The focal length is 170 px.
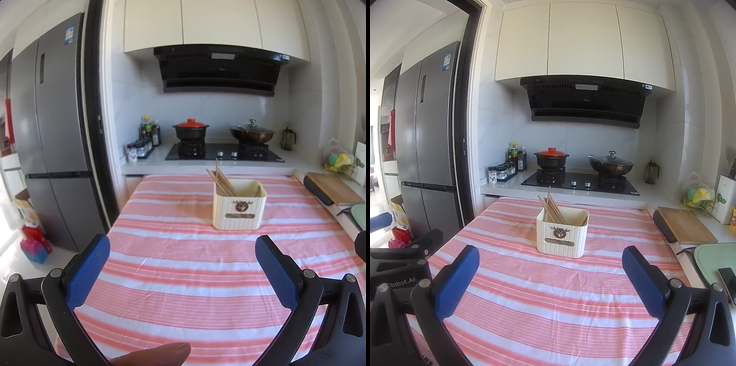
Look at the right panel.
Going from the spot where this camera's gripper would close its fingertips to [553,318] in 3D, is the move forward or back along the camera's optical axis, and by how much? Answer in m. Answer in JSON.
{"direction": "forward", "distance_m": 0.181}

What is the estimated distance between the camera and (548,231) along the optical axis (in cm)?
52.3

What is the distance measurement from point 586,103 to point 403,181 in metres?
1.727

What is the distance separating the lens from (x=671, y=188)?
0.969 metres

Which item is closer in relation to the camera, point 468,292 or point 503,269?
point 468,292

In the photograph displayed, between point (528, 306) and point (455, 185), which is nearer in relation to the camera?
point (528, 306)

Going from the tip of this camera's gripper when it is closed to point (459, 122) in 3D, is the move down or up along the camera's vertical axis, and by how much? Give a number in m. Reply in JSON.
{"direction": "up", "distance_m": 0.414}

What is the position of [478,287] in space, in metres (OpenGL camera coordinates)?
(-0.204, -0.283, -0.378)

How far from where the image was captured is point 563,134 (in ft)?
4.708

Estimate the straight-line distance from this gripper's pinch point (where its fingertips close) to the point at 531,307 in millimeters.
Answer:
333

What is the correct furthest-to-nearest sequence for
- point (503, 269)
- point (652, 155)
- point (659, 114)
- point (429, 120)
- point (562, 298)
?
point (652, 155), point (659, 114), point (429, 120), point (503, 269), point (562, 298)

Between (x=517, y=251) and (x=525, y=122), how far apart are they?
1195 mm

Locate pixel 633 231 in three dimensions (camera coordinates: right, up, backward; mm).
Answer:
(357, -207, -680)

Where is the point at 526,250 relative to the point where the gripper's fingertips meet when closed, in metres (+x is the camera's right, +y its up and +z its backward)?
(-0.090, -0.185, -0.433)

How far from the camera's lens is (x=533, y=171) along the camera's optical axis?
143.5 cm

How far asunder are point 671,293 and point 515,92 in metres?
1.654

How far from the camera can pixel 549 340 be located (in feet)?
0.818

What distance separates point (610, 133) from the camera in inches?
53.56

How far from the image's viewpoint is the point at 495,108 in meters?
1.132

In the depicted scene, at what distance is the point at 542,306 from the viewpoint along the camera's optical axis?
13.50 inches

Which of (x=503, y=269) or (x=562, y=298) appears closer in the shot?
(x=562, y=298)

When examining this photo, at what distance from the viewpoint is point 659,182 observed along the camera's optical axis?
1151 millimetres

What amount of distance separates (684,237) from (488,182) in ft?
3.715

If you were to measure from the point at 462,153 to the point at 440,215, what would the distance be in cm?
57.7

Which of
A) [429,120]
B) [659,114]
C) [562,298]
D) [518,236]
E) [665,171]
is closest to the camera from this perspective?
[562,298]

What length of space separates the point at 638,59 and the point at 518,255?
4.297ft

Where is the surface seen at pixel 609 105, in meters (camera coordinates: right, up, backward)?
(0.422, 0.582, -1.161)
